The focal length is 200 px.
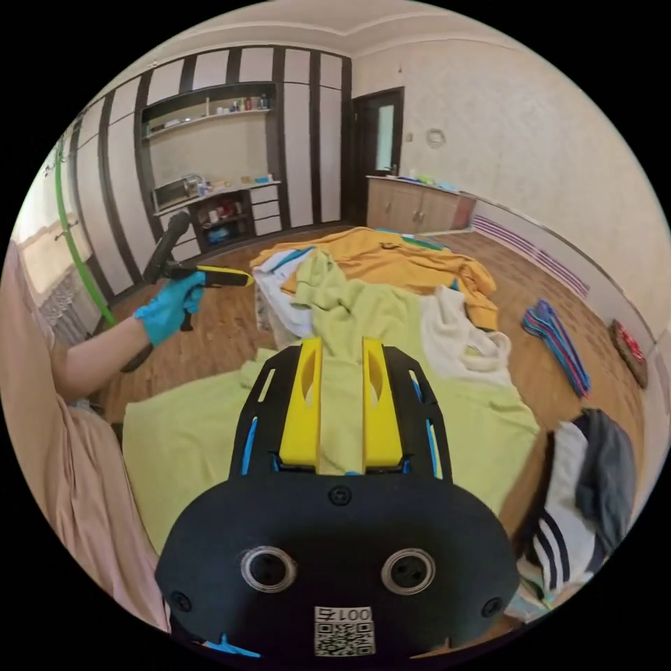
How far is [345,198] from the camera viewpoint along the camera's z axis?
9.059ft

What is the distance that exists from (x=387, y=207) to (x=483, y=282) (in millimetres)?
1913

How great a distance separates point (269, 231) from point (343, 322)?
285.6 cm

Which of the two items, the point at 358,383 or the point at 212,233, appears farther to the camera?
the point at 212,233

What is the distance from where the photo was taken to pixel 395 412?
2.86 inches

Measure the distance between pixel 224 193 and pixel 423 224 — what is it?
2.518 m

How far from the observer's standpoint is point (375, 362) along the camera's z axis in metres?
0.097

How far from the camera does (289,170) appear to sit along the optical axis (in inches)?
83.49

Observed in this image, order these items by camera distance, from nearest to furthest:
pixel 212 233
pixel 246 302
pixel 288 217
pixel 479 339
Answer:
pixel 479 339 → pixel 246 302 → pixel 212 233 → pixel 288 217

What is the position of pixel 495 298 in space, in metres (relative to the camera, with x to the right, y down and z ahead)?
(0.650, -0.171, 0.642)

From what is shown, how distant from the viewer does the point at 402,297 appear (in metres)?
0.471

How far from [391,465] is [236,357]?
49.92 inches

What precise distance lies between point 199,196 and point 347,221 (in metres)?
2.383

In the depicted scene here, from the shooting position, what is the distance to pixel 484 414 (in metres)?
0.289

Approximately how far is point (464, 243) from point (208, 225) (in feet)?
9.820

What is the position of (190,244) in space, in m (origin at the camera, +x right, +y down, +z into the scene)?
(-2.005, -1.308, 2.035)

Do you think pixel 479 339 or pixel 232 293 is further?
pixel 232 293

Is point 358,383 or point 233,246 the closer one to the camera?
point 358,383

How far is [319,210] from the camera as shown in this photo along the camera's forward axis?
108.71 inches

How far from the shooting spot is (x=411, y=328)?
436 millimetres

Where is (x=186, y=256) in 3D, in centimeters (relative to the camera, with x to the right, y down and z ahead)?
(-209.2, -115.8, 210.1)

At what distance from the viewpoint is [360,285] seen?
1.546 feet

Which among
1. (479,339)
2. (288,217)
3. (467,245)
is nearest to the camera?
(479,339)
